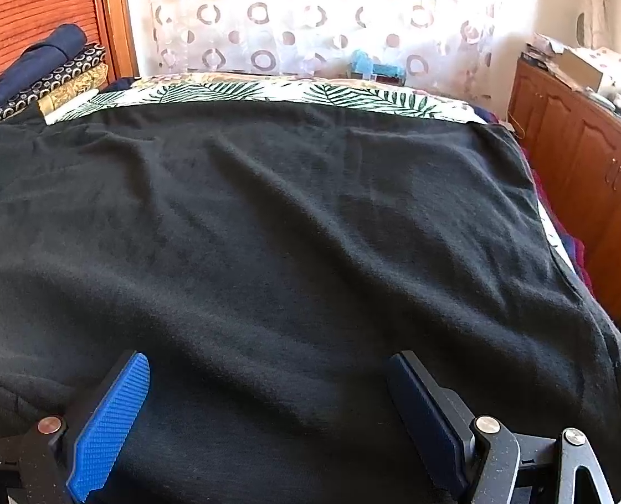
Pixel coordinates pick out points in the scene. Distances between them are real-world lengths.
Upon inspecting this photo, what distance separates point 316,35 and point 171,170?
1.93m

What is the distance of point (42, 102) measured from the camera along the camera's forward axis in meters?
0.30

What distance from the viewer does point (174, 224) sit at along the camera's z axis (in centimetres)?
19.8

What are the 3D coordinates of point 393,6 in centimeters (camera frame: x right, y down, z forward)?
(49.5, -134.1, 157.1)

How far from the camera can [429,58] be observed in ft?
5.60

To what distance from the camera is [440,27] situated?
5.173ft

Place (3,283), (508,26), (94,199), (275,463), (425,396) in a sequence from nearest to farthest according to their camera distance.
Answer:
(425,396), (275,463), (3,283), (94,199), (508,26)

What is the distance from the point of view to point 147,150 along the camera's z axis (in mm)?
250

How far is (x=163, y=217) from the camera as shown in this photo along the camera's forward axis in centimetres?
20.0

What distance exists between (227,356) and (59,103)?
40.4 cm

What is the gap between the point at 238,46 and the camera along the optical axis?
6.073ft

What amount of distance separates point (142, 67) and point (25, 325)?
2.46 metres

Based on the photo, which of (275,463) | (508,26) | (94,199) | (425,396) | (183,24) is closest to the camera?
(425,396)

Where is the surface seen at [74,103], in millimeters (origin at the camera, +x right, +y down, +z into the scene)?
(-294, -198, 354)

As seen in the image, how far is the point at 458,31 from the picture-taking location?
1.56 metres

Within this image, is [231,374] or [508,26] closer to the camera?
[231,374]

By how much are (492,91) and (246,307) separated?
2.15 meters

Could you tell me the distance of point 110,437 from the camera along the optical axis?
0.243ft

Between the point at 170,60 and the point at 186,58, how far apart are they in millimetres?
118

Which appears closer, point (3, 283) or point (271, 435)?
point (271, 435)

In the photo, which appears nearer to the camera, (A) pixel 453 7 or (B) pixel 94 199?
(B) pixel 94 199

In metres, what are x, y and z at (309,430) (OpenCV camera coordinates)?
(0.001, 0.068, 0.125)

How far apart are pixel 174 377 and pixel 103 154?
213mm
